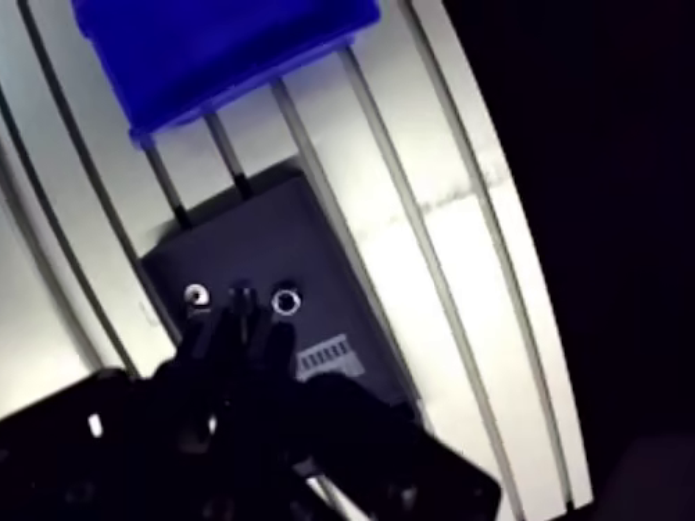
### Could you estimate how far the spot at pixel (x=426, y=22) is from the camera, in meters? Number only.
0.327

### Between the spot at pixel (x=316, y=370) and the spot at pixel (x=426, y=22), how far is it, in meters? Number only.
0.259

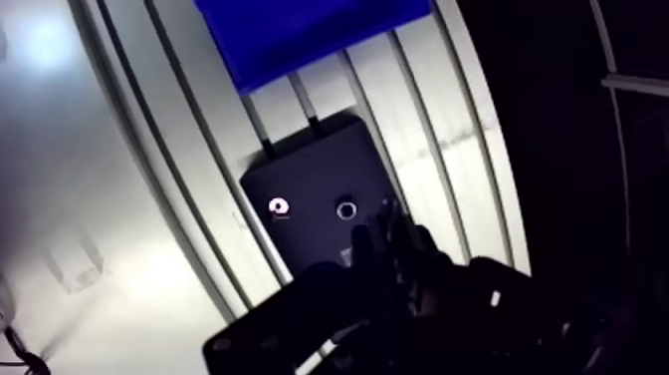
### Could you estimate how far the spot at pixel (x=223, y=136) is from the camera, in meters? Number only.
0.361

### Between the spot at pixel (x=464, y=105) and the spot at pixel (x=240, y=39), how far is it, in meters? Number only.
0.220

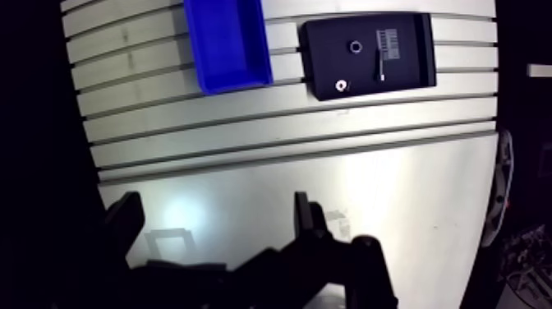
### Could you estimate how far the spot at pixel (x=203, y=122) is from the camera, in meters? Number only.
0.507

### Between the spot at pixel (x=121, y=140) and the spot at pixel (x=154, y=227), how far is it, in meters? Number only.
0.174

